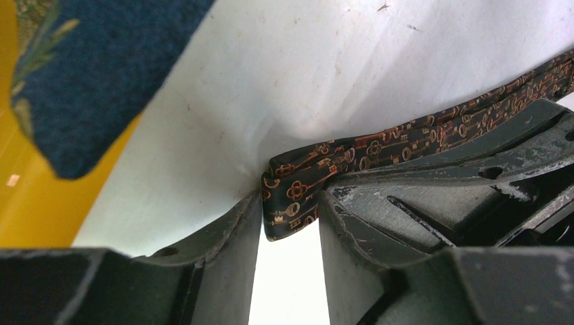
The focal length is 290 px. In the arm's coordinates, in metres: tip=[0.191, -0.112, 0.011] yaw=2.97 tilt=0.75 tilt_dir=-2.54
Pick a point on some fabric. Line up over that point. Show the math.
Fabric: pixel (298, 174)
Where the gripper would land: (284, 197)
Error right in the picture ≈ 0.008 m
Error up in the picture ≈ 0.012 m
Picture right, in the arm's axes = (cos(yaw), sin(yaw)) = (cos(2.97), sin(2.97)) = (-0.985, 0.171)
Picture up, in the arm's axes = (-sin(yaw), cos(yaw)) = (-0.171, -0.985)
Move = error right * picture right + error up * picture up = 0.008 * (-0.985, 0.171) + 0.012 * (-0.171, -0.985) = (-0.010, -0.010) m
Target = tip + move = (0.191, -0.112) + (-0.010, -0.010) = (0.181, -0.122) m
Distance to move = sqrt((-0.010)^2 + (-0.010)^2) = 0.014 m
Lined up already (within 0.02 m)? 0.014 < 0.02, so yes
